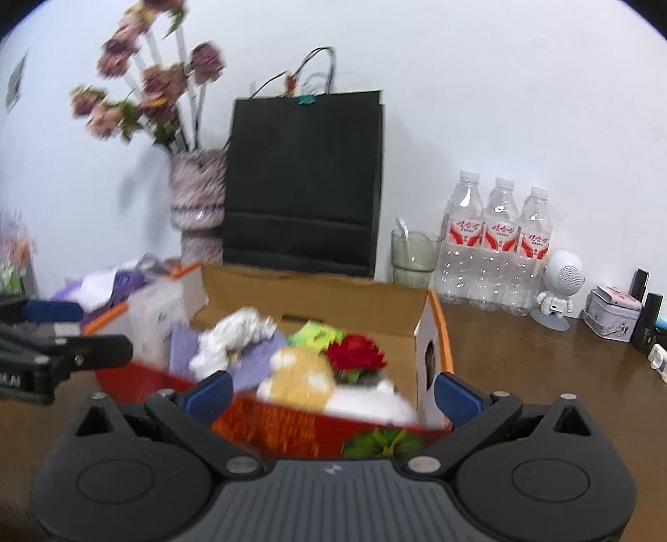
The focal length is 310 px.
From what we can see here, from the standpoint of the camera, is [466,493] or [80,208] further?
[80,208]

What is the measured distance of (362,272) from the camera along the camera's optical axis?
1.509 ft

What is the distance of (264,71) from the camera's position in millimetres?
468

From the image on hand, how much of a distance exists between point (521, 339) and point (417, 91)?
0.437 m

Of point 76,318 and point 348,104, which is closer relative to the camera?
point 76,318

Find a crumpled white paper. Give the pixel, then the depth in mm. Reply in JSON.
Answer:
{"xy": [235, 333], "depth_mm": 300}

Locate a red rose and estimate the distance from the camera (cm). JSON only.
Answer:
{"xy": [354, 352], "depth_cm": 26.9}

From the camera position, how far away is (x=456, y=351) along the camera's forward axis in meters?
0.374

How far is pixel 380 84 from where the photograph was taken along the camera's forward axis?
0.436m

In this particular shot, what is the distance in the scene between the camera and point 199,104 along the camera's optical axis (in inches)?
15.66

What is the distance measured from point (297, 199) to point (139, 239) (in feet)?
1.805

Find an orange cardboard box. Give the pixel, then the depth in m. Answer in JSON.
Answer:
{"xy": [438, 329], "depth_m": 0.288}

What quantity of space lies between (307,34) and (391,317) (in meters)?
0.535

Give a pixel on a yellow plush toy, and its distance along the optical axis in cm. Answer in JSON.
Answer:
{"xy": [300, 375], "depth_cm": 22.9}

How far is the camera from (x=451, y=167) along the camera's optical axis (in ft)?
1.523

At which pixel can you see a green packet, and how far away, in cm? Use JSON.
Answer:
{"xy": [316, 333], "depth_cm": 35.4}

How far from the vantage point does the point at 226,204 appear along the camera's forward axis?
0.476 m

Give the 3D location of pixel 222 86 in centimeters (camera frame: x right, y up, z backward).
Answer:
(-23.2, 44.5, -49.9)

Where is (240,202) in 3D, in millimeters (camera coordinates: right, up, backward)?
(-153, 160, -471)

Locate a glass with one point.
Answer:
(412, 259)

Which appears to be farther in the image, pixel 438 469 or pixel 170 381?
pixel 170 381

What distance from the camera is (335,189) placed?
426 millimetres
